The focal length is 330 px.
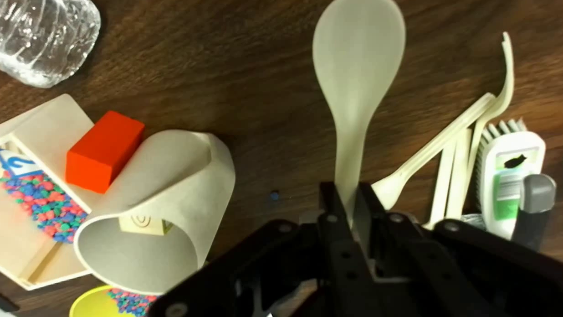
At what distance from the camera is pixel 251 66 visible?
241 mm

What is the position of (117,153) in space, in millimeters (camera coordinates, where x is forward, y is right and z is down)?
(238, -116, -3)

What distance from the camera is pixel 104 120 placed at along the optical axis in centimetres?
25.9

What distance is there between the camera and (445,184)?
284mm

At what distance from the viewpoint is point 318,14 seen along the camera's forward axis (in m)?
0.218

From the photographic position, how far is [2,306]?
448mm

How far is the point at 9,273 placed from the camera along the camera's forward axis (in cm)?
29.9

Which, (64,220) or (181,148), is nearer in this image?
(181,148)

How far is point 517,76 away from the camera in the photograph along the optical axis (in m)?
0.233

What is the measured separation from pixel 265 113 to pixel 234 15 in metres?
0.074

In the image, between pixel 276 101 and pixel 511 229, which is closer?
pixel 276 101

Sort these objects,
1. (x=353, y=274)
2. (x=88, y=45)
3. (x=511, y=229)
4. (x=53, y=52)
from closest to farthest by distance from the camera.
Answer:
(x=353, y=274) → (x=53, y=52) → (x=88, y=45) → (x=511, y=229)

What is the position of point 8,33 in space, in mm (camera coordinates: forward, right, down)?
(179, -143, -65)

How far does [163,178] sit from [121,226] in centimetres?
6.4

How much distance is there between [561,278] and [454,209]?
8.39 inches

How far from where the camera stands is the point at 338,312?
0.074 m

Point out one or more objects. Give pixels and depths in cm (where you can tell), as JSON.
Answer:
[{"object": "clear bottle", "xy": [43, 42]}, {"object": "yellow bowl", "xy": [94, 311], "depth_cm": 35.0}, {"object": "orange-red block", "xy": [95, 156], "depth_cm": 22.8}, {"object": "dice", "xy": [143, 225], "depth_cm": 25.7}, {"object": "white mug", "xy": [205, 197], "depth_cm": 20.2}, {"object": "wooden table", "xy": [257, 79], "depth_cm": 24.6}]

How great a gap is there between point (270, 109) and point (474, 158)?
166mm
